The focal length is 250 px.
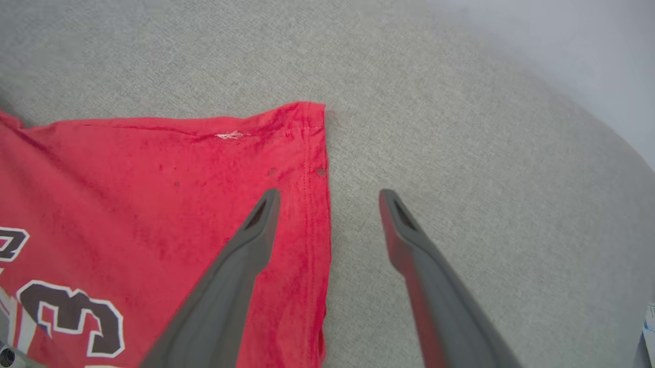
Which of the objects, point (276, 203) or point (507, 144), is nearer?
point (276, 203)

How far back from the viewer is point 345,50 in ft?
0.76

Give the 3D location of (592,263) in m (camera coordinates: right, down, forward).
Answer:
(0.257, 0.082, 0.225)

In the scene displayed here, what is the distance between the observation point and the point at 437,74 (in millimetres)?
240

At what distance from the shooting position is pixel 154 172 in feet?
0.63

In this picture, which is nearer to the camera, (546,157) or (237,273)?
(237,273)

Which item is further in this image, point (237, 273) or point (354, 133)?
point (354, 133)

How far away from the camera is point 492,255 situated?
0.21m

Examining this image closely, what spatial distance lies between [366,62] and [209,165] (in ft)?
0.55

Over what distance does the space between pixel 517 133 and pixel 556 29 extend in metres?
0.23

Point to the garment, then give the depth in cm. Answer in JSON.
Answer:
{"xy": [153, 179], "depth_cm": 19.0}

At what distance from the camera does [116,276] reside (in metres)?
0.17

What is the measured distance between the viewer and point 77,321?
165 millimetres

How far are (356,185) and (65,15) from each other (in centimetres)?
30.2

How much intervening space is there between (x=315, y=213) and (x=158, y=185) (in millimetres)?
122

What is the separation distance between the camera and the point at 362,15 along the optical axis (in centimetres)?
24.4

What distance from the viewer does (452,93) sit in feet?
0.78

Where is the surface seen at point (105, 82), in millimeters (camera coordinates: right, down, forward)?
(-184, -81, 200)
